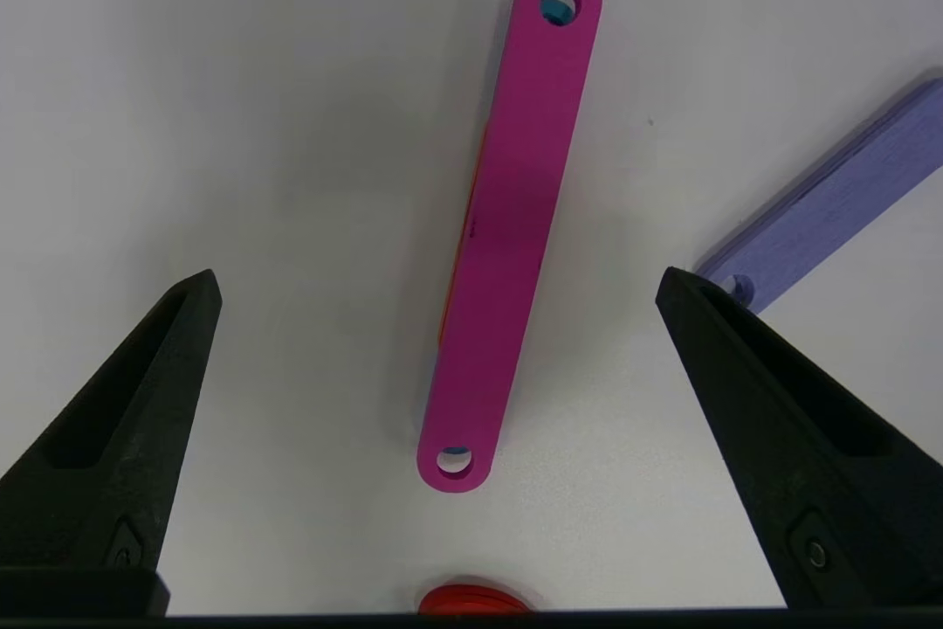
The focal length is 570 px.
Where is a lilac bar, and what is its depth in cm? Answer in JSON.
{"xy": [833, 201], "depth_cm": 14.5}
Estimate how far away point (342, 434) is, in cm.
15.7
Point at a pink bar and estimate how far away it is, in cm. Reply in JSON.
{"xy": [506, 244], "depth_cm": 13.5}
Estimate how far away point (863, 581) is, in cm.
6.8
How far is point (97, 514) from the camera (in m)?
0.07
